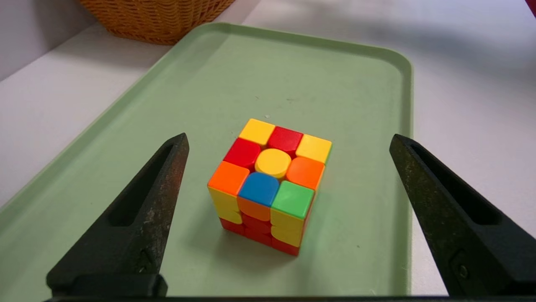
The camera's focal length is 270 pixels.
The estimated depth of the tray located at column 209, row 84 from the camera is 28.7cm.
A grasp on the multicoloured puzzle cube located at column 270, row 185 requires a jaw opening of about 5.5cm.
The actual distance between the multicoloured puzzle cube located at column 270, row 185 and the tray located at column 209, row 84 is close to 17.9cm.
